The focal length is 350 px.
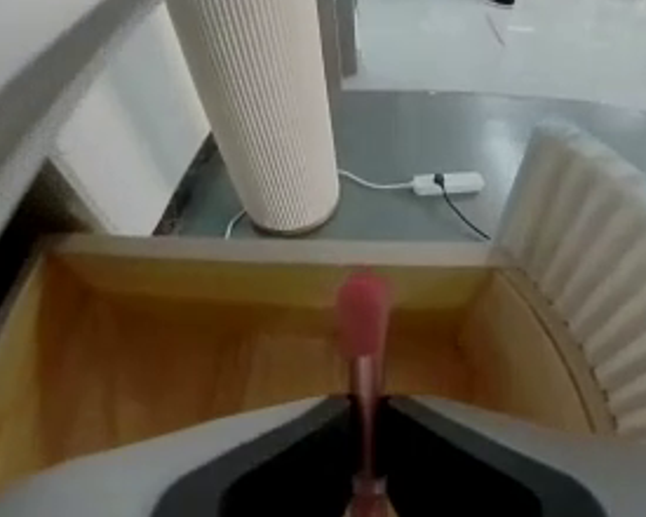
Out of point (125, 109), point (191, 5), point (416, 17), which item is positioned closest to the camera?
point (191, 5)

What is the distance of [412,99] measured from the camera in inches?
50.76

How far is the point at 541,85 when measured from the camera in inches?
71.60

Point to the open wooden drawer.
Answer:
(179, 358)

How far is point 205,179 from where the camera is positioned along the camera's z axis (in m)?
1.19

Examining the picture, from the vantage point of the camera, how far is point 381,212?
100.3cm

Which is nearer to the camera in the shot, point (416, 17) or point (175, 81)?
point (175, 81)

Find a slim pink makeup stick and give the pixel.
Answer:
(362,334)

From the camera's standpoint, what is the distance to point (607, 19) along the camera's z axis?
2.34m

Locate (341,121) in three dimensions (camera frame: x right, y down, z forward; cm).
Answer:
(6.5, -52.0, 127.8)

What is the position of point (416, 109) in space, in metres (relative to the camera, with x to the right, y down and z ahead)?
(0.354, -0.572, 1.249)

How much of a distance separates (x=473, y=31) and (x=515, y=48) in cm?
39.0

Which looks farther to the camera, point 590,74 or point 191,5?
point 590,74

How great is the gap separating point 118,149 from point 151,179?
0.14 metres

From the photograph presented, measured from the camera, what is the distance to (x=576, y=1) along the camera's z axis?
103.22 inches

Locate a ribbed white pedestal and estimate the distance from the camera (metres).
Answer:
(264, 88), 0.663 metres

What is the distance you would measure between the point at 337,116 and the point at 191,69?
730 mm

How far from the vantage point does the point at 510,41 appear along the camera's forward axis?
216.9cm

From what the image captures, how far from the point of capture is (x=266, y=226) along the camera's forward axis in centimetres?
99.0

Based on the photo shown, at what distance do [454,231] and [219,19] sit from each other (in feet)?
2.48
